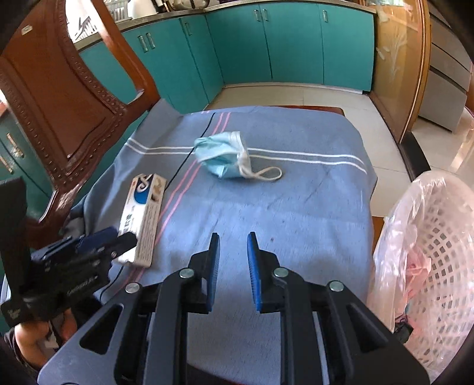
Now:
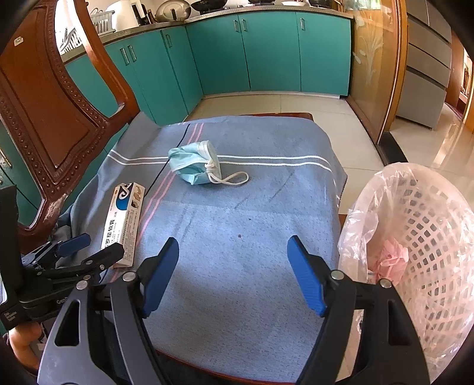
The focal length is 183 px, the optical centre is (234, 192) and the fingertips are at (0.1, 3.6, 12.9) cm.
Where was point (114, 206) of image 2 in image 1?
[132, 199]
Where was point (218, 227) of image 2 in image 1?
[248, 228]
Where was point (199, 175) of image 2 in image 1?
[229, 167]
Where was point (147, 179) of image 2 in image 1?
[168, 170]
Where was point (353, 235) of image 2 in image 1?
[395, 248]
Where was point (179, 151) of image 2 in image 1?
[206, 140]
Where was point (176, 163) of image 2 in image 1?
[202, 153]
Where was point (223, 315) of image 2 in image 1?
[250, 325]
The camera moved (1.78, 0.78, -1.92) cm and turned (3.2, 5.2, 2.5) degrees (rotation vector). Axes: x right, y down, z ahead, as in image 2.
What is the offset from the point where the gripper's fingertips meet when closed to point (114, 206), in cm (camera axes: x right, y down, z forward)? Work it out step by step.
Same point in image 1: (132, 199)
Lens distortion: too large to triangulate
Estimated depth ≈ 22.6 cm
Right of the camera ≈ -17.6 cm
Down from the camera ≈ 2.1 cm
Offset = (right, down, depth) − fingertips = (-17.6, 2.1, 22.6) − (0.1, 3.6, 12.9) = (-17.7, -1.5, 9.7) cm
Would closing now pinch that exact spot? no
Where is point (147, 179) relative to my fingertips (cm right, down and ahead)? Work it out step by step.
Same point in image 1: (168, 170)
Lens distortion: small
Corrected for the turn = (168, 170) rotated by (-3.2, -5.2, -2.5) degrees = (148, 183)
Disparity in y = 183 − 179 = 4 px, too small to triangulate
Estimated depth ≈ 28.5 cm
Right of the camera ≈ -14.8 cm
Down from the camera ≈ -2.3 cm
Offset = (right, down, depth) − fingertips = (-14.8, -2.3, 28.5) − (0.1, 3.6, 12.9) = (-14.9, -5.9, 15.6) cm
Would closing now pinch that exact spot? no
